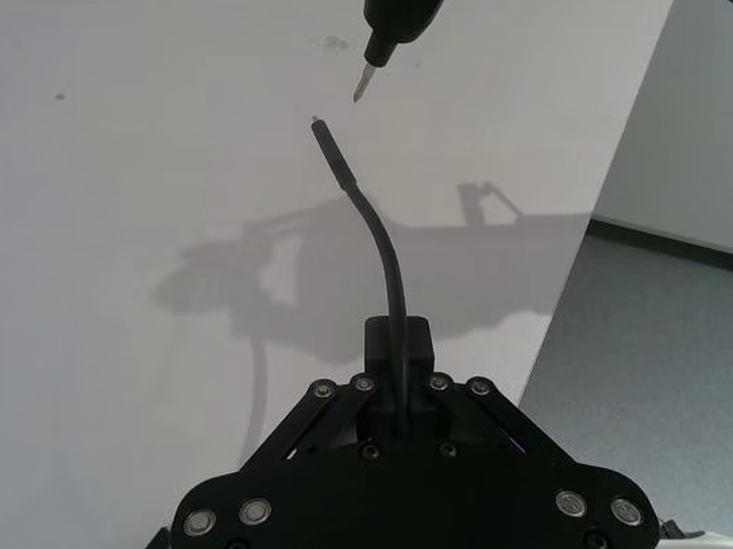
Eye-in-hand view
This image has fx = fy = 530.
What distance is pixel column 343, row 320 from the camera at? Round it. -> about 29 centimetres
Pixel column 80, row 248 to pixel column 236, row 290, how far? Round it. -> about 9 centimetres
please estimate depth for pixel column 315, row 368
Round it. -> about 26 centimetres
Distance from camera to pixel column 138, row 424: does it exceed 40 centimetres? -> no
